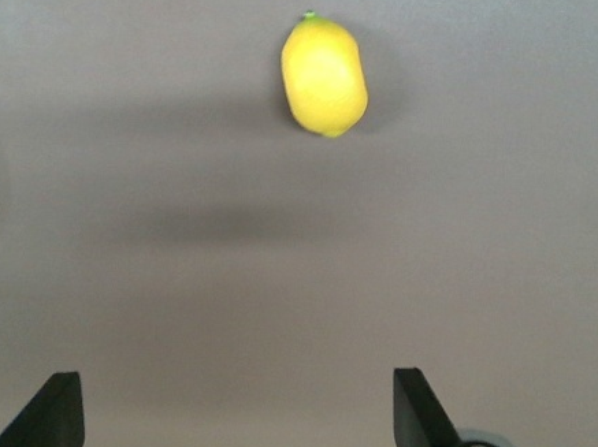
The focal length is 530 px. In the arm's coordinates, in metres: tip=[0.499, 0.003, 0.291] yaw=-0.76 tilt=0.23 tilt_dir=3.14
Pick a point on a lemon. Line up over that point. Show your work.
Lemon: at (323, 82)
Where the gripper would land: (316, 161)
Offset right in the image ≈ 0.009 m
Offset up in the image ≈ 0.069 m
Image right, in the arm's axes = (cos(yaw), sin(yaw)) = (cos(-0.76), sin(-0.76)) = (0.725, -0.689)
Image up, in the arm's axes = (-sin(yaw), cos(yaw)) = (0.689, 0.725)
Move = offset right · image right + offset up · image up = 0.009 · (0.725, -0.689) + 0.069 · (0.689, 0.725) = (0.054, 0.044) m
Goal = tip + move = (0.499, 0.003) + (0.054, 0.044) = (0.553, 0.047) m
Distance to move = √(0.054² + 0.044²) = 0.070 m
Lined up to begin with (within 0.02 m)? 0.070 ≥ 0.02, so no
